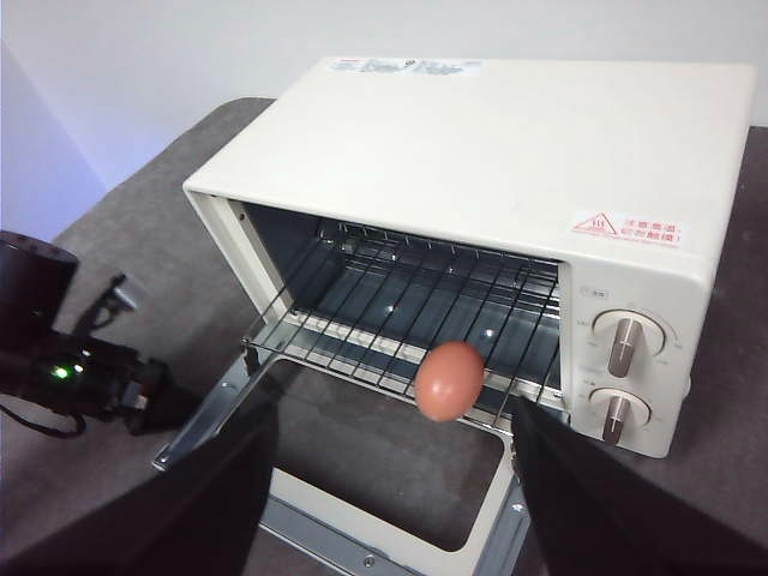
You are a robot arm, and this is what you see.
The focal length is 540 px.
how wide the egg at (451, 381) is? 46 mm
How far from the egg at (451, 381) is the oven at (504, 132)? 173 mm
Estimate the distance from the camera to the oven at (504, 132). 369 mm
